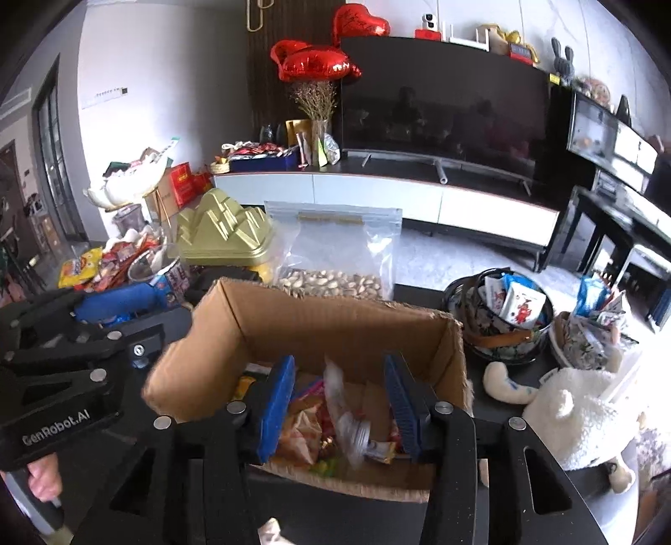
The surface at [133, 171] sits 303 mm from the camera.
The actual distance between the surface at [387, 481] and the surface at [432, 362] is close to 139 mm.
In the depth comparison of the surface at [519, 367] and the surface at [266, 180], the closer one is the surface at [519, 367].
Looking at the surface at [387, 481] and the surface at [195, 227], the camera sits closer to the surface at [387, 481].
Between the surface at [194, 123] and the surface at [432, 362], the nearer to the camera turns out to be the surface at [432, 362].
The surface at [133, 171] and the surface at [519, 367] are 704 mm apart.
